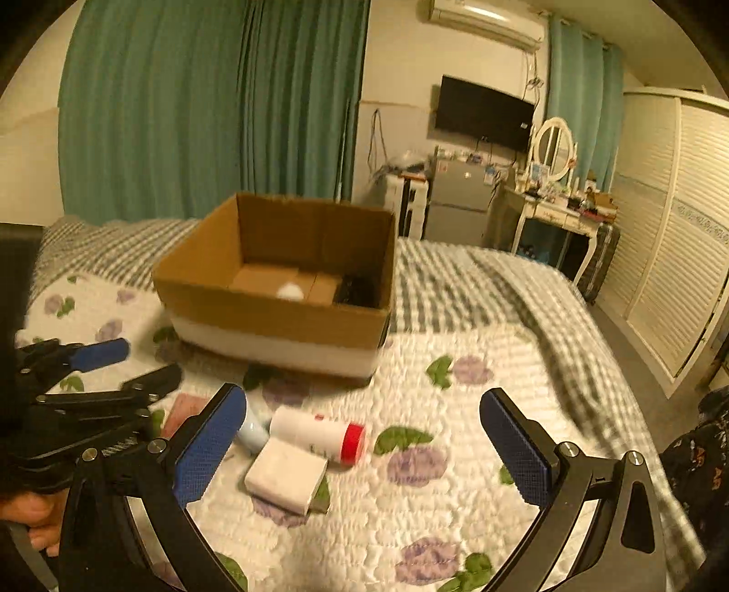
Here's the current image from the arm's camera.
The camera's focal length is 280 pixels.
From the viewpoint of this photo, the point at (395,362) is 300 mm away.
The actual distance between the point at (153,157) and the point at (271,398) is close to 1464 mm.
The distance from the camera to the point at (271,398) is 253 mm.
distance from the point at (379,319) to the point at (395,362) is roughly 111 mm
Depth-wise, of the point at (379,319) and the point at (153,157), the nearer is the point at (379,319).
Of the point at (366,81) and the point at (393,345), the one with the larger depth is the point at (366,81).
